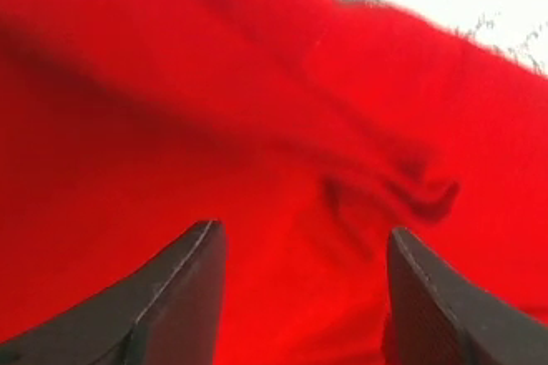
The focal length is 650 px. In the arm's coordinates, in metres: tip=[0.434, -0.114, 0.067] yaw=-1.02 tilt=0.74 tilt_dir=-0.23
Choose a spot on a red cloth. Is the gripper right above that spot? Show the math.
Red cloth: at (50, 67)
Going straight down, the gripper lands at: (220, 178)
Gap right in the picture: about -0.041 m
Gap up in the picture: about 0.037 m
Picture right, in the arm's axes = (cos(yaw), sin(yaw)) = (cos(-1.02), sin(-1.02)) = (0.523, -0.852)
Picture up, in the arm's axes = (-sin(yaw), cos(yaw)) = (0.852, 0.523)
Move = gap right * picture right + gap up * picture up = -0.041 * (0.523, -0.852) + 0.037 * (0.852, 0.523) = (0.010, 0.054) m
New position = tip + move = (0.434, -0.114) + (0.010, 0.054) = (0.444, -0.060) m
Distance to move = sqrt(0.010^2 + 0.054^2) = 0.055 m
Lined up (within 0.02 m)? 0.055 >= 0.02, so no
